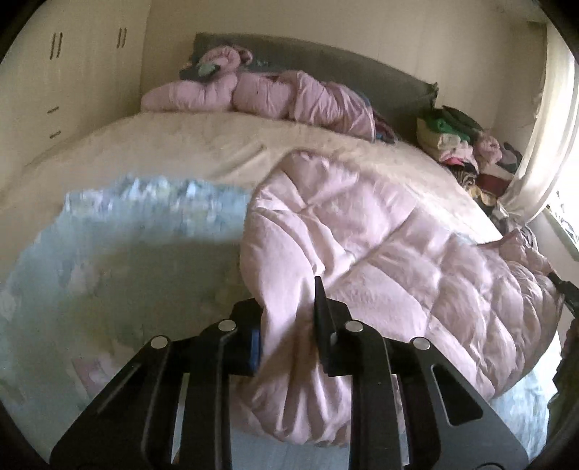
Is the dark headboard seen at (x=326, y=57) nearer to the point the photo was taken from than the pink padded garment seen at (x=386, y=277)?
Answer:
no
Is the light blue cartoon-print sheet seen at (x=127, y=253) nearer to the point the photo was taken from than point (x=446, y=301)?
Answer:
no
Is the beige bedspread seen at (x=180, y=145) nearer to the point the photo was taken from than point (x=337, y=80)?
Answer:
yes
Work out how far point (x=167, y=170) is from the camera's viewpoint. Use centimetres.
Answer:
I'd estimate 47.6 cm.
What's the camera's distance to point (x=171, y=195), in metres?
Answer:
Estimated at 0.370 m.
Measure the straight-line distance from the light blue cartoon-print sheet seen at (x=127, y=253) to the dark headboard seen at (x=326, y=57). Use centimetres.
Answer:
I get 187.0 cm.
